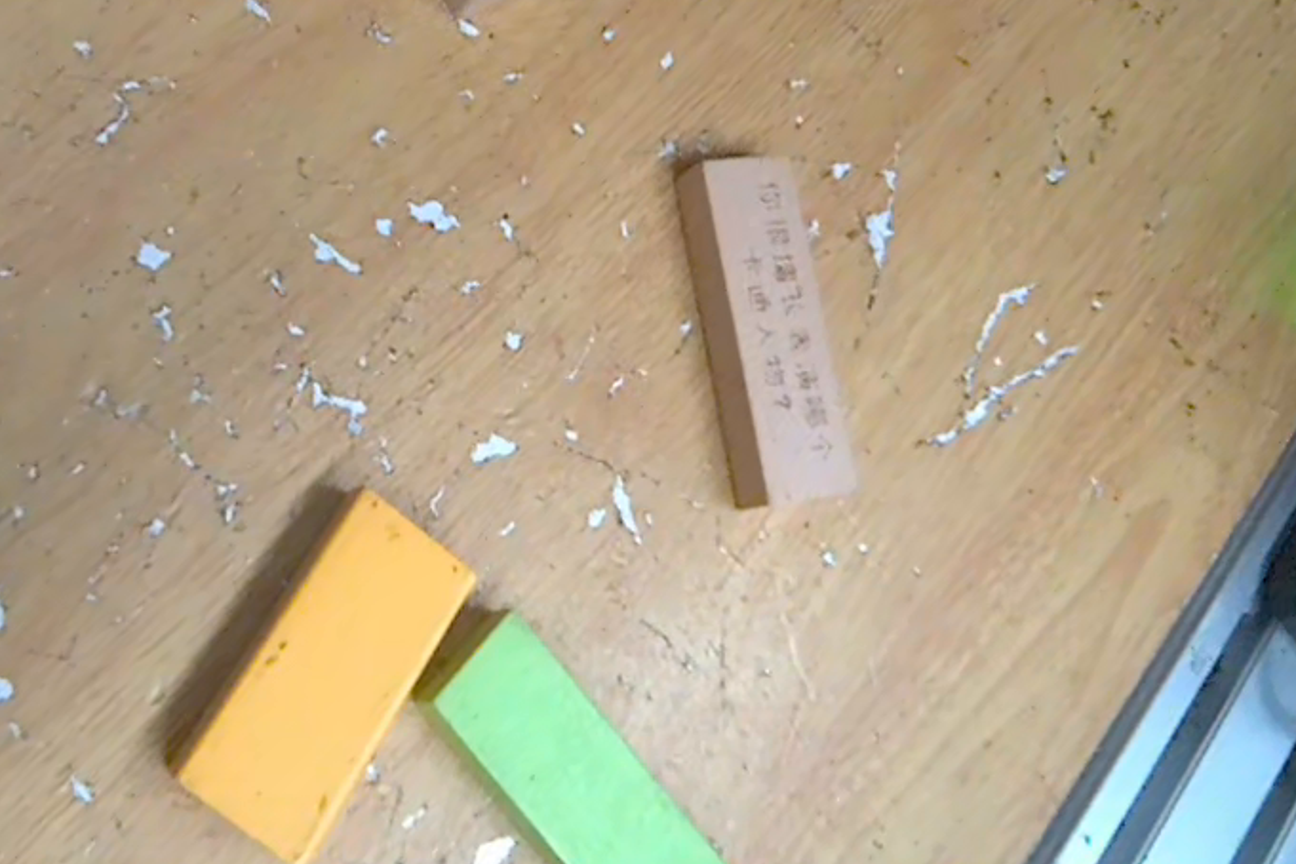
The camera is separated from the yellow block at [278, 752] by 0.23 m.
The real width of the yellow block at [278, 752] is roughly 0.03 m.
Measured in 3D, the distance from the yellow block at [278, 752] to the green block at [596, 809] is 0.07 m.
